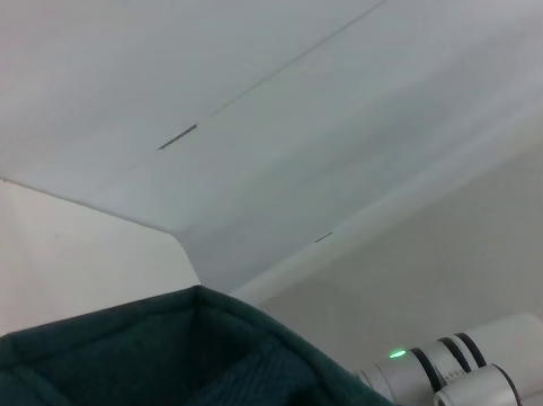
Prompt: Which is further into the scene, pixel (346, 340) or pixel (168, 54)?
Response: Pixel (346, 340)

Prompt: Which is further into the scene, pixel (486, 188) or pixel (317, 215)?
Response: Pixel (486, 188)

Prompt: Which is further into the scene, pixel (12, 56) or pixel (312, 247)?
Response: Pixel (312, 247)

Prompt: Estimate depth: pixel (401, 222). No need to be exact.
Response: Approximately 5 feet

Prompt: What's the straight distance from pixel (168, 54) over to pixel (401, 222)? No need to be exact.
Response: Approximately 3 feet

